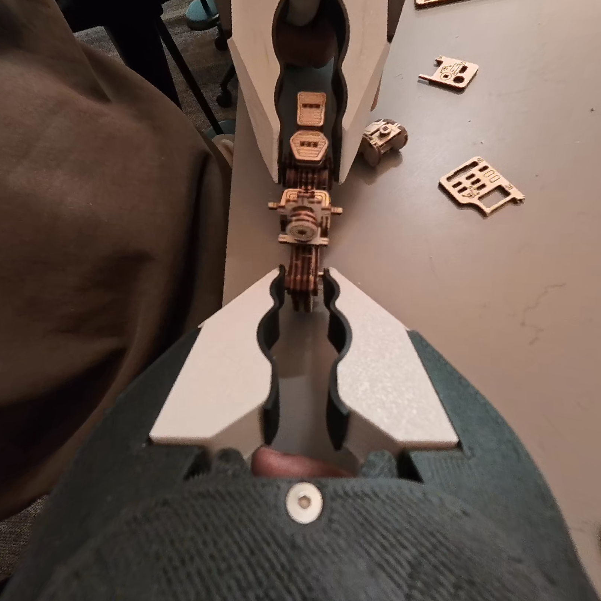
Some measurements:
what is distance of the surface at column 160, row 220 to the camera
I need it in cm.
Maybe 19.7 centimeters.

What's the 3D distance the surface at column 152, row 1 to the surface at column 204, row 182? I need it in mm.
About 242 millimeters.

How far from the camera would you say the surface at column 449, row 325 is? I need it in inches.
Somewhere near 6.0 inches.

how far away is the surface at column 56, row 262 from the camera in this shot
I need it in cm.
Roughly 16.7 centimeters from the viewpoint.

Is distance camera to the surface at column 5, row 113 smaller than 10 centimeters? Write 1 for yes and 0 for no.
0

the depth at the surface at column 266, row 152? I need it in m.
Approximately 0.154 meters.

